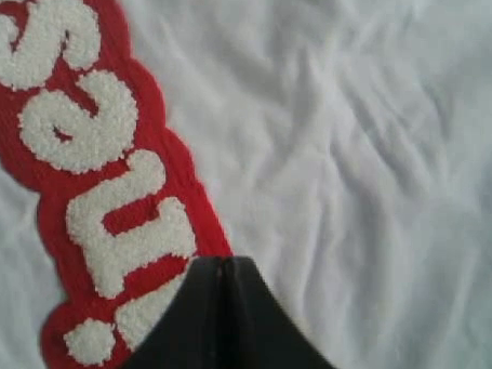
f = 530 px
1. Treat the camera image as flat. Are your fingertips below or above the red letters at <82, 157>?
The fingertips appear below the red letters at <82, 157> in the camera image.
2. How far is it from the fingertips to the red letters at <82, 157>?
11.7 centimetres, roughly.
